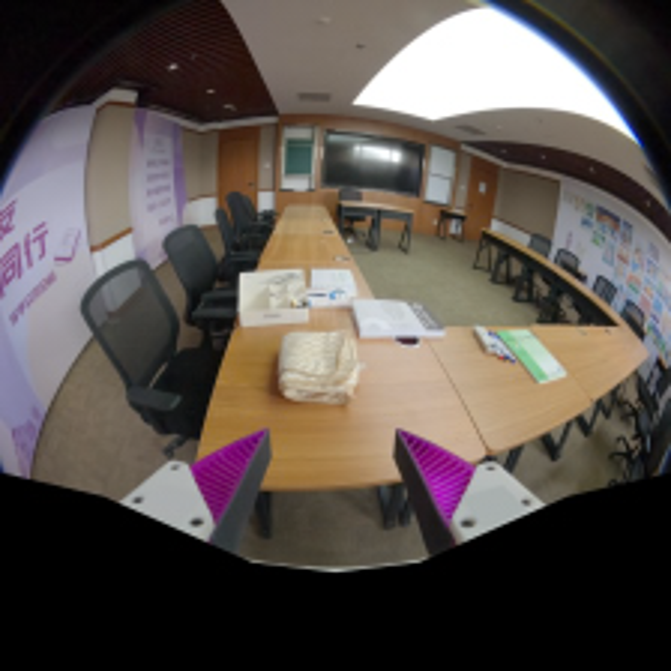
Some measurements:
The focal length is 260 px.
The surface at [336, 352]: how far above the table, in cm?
5.7 centimetres
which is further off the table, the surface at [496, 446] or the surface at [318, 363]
the surface at [318, 363]
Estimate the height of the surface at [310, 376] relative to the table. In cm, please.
4.6 centimetres
